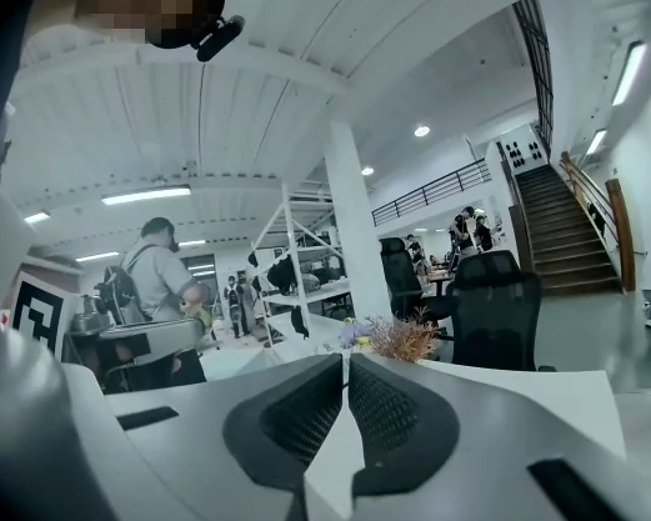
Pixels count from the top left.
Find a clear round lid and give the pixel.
No clear round lid in view
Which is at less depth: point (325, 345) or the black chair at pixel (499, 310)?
black chair at pixel (499, 310)
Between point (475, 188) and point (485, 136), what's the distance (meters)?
2.70
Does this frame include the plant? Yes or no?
Yes
